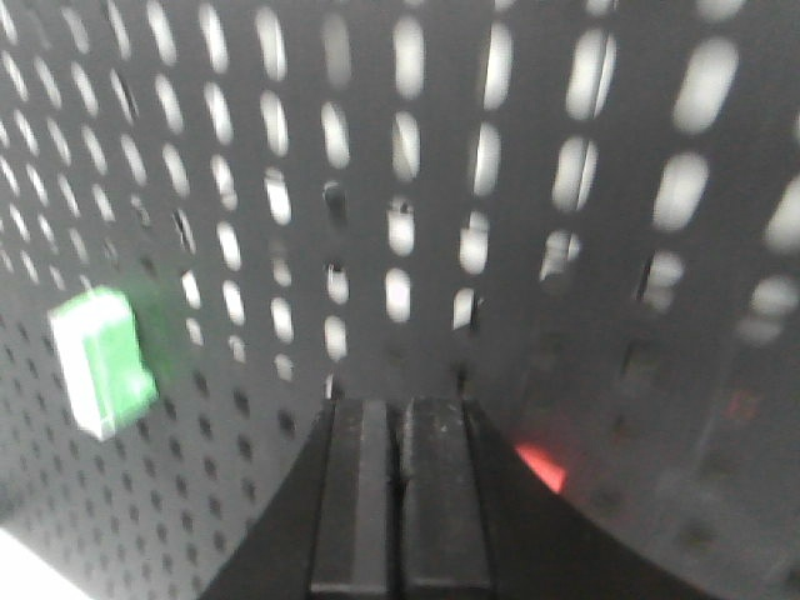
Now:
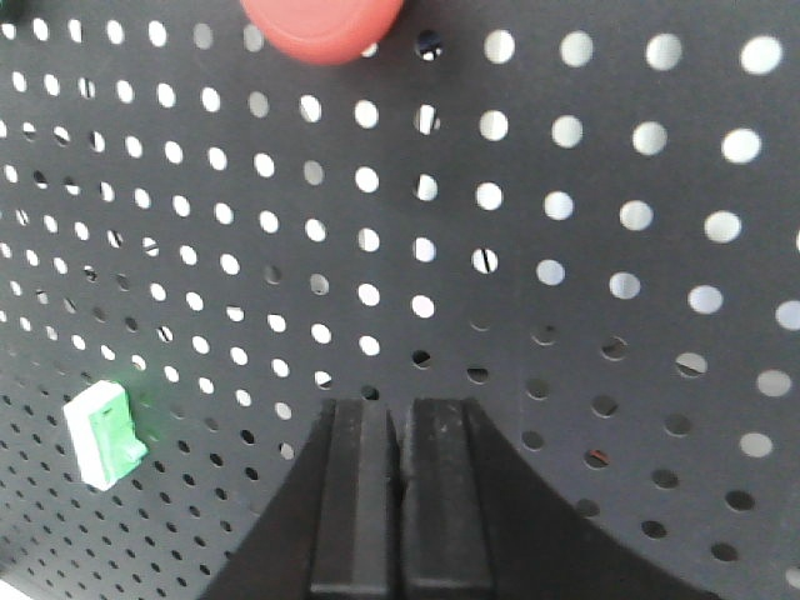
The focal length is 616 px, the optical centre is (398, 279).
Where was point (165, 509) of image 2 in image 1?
[177, 460]
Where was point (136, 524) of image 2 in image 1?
[142, 476]
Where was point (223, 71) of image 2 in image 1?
out of view
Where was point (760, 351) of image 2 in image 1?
out of view
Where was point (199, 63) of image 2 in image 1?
out of view
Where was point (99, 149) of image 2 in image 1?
out of view
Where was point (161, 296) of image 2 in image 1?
[180, 173]
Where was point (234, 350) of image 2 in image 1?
[272, 249]
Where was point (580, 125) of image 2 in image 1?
out of view
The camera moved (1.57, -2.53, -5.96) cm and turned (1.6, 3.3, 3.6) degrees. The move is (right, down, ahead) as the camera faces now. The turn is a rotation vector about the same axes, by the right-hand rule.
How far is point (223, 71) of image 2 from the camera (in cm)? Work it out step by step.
Match in image 1: out of view, so can't triangulate
Depth by eye ~ 17.5 cm
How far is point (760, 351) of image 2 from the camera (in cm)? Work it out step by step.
Match in image 1: out of view, so can't triangulate
Depth by eye ~ 13.9 cm
